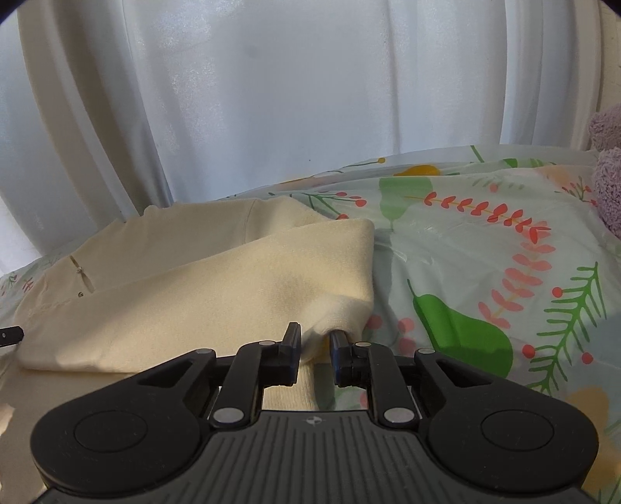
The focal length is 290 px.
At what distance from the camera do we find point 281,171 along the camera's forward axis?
1.315 ft

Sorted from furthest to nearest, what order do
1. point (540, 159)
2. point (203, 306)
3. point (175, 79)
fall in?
1. point (540, 159)
2. point (175, 79)
3. point (203, 306)

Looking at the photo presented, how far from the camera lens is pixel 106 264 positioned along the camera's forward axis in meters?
0.28

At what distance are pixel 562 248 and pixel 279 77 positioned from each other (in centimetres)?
35.7

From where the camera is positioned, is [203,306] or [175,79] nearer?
[203,306]

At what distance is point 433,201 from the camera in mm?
263

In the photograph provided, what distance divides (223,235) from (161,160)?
0.18 meters

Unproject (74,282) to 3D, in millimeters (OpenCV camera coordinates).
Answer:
(-304, 25, 273)

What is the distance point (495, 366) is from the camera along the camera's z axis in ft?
0.49

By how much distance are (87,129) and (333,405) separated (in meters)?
0.44

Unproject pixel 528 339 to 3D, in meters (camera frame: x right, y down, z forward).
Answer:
(0.147, 0.052, 0.154)

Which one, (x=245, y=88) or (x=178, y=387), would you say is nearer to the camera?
(x=178, y=387)

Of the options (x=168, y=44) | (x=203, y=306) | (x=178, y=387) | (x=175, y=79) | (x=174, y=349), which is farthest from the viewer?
(x=175, y=79)

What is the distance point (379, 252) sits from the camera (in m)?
0.23

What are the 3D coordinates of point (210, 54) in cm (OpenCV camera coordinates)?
(-12.4, -24.8, 26.1)

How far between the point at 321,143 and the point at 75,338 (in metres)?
0.39

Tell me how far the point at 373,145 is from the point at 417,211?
0.18 meters

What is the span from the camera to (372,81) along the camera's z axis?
314 millimetres

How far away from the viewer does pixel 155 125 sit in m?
0.31

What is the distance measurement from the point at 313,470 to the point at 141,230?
1.164 feet

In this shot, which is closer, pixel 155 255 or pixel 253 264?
pixel 253 264

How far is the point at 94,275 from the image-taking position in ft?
0.91

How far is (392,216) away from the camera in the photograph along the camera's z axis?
259 millimetres
